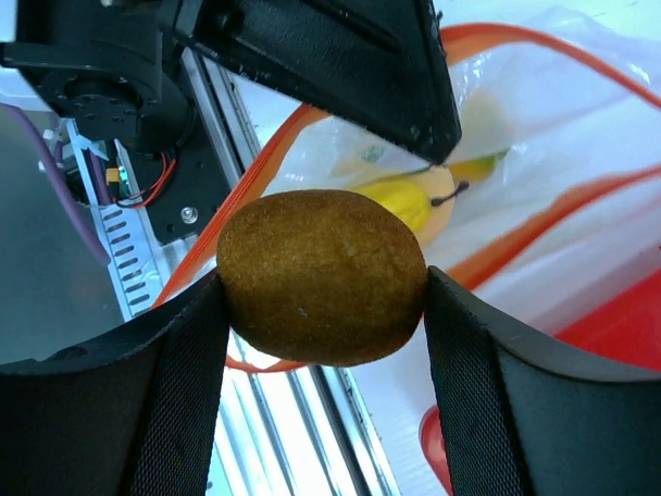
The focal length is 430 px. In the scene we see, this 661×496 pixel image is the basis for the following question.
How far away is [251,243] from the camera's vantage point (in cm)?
12.6

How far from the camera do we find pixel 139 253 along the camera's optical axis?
358 millimetres

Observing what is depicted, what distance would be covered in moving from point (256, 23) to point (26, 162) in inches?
15.10

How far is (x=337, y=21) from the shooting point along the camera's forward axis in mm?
110

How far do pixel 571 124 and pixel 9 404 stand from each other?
1.258 ft

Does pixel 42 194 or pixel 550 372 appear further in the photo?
pixel 42 194

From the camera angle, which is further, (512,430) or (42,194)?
(42,194)

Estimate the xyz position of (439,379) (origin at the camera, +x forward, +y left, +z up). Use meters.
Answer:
(0.133, -0.034, -0.041)

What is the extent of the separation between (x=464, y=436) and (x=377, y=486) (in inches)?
9.31

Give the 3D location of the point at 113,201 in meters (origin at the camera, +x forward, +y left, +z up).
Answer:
(0.372, 0.191, 0.041)

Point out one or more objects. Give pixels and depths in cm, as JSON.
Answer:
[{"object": "dark stem", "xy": [441, 200], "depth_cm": 32.1}]

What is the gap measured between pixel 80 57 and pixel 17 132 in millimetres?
235

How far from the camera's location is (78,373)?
0.200 ft

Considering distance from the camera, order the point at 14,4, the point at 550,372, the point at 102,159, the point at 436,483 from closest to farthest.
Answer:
the point at 550,372, the point at 14,4, the point at 436,483, the point at 102,159

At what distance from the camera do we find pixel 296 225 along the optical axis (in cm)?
12.6

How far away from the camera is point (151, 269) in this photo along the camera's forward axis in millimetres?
355

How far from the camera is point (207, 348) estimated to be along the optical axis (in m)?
0.119

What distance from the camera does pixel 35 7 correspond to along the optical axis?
0.221 meters
